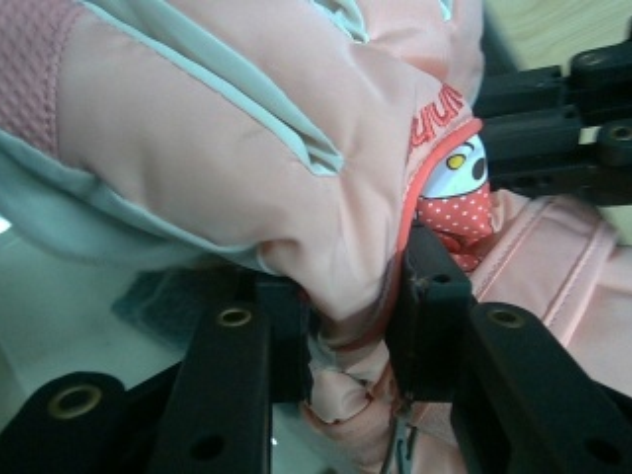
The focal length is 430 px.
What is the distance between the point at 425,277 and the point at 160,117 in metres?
0.05

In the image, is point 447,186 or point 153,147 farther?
point 447,186

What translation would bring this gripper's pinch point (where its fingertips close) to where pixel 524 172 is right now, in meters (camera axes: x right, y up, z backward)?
(0.048, 0.024, -0.002)

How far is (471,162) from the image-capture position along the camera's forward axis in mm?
94

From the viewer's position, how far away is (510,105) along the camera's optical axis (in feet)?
0.41

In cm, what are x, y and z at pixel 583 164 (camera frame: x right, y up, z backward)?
(6.4, 1.7, -10.4)

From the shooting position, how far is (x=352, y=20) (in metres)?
0.09

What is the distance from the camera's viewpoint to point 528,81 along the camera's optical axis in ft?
0.41

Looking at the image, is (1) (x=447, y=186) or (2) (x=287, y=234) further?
(1) (x=447, y=186)

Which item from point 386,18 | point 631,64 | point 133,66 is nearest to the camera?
point 133,66

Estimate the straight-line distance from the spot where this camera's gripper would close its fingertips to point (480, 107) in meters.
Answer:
0.06

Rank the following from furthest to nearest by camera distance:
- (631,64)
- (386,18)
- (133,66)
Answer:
(631,64) > (386,18) > (133,66)

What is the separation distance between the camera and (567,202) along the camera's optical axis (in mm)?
125

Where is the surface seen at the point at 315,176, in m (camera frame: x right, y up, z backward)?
(0.000, 0.011, -0.076)

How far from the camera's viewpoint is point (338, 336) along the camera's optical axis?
8.9 centimetres

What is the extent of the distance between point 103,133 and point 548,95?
0.381 ft

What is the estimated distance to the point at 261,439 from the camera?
0.05 m

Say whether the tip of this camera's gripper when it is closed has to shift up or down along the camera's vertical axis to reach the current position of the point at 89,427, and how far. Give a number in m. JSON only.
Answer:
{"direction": "down", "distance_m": 0.017}

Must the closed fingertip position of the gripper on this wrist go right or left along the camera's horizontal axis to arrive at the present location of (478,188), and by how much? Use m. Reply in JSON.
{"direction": "right", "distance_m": 0.030}

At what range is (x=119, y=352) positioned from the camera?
15.0 centimetres

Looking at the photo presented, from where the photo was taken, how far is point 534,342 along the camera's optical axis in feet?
0.21

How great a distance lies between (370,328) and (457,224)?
34mm

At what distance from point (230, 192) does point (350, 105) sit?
27mm

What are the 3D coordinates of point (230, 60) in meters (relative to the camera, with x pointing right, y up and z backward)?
(-0.014, 0.030, -0.071)

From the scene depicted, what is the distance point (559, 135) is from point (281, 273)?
3.12 inches

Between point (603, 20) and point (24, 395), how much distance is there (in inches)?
17.74

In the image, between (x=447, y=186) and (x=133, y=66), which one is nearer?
(x=133, y=66)
